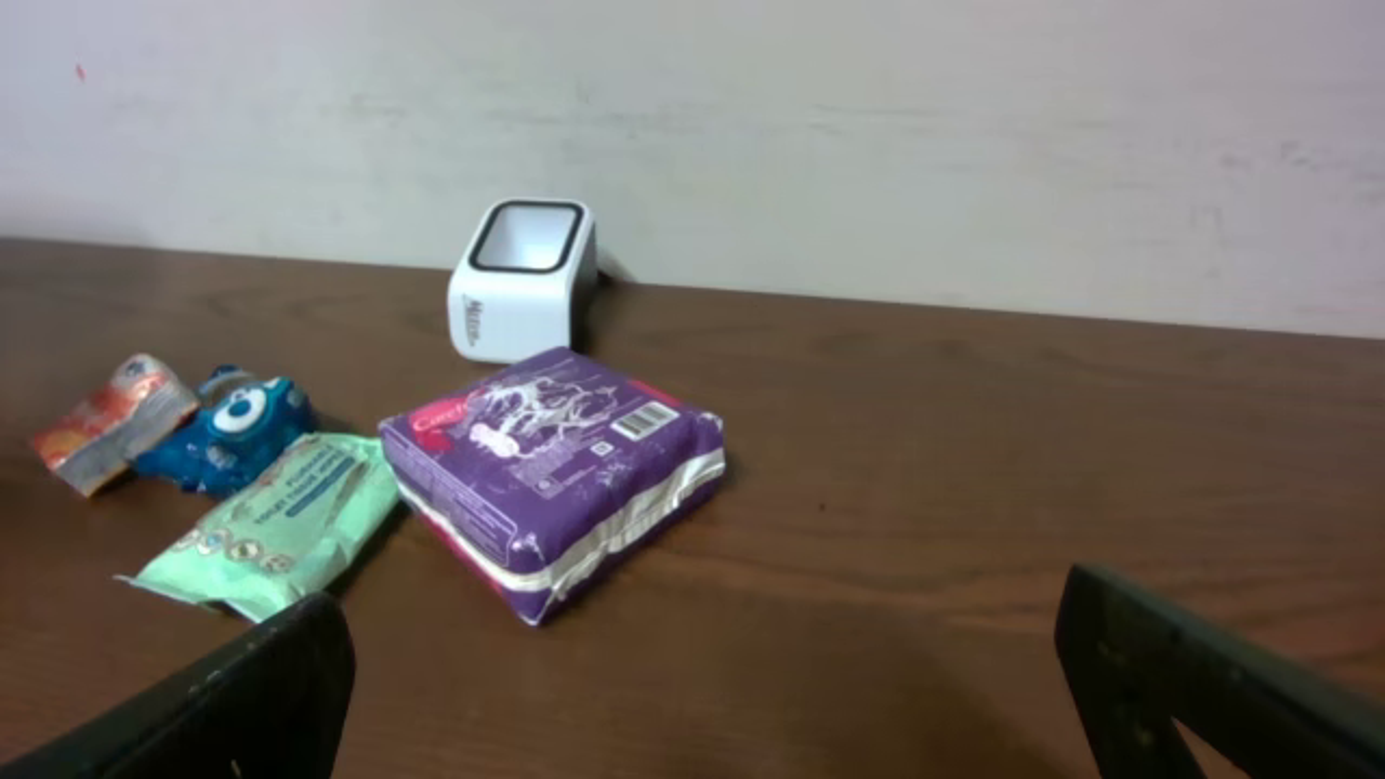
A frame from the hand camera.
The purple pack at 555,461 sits 309 millimeters from the camera.
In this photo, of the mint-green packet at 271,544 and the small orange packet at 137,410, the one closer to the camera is the mint-green packet.
